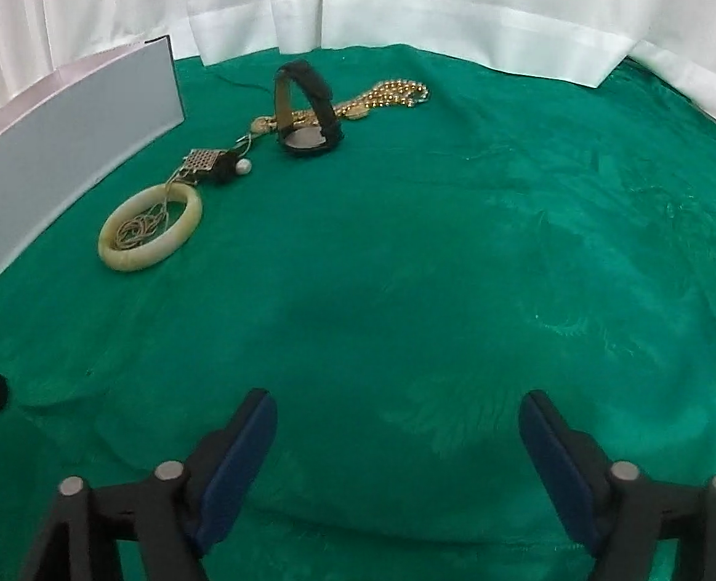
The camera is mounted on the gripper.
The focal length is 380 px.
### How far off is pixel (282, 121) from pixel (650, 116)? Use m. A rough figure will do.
Around 0.45 m.

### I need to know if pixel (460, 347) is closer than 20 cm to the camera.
Yes.

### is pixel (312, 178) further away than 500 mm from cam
No.

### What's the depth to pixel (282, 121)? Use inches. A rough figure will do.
Around 11 in.

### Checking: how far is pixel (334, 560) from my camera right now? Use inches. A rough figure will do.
Around 4 in.

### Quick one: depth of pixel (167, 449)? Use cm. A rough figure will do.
Around 13 cm.

